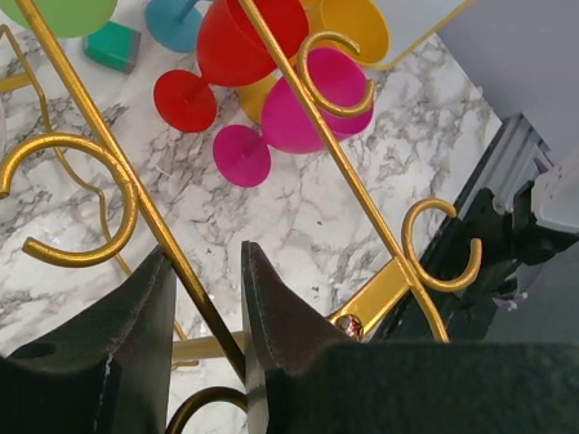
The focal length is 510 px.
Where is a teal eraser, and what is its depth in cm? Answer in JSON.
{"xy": [112, 47], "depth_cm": 50.6}
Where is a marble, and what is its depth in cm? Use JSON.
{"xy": [3, 298], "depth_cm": 41.2}
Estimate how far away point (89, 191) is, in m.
0.47
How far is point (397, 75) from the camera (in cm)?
76.0
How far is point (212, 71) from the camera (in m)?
0.46
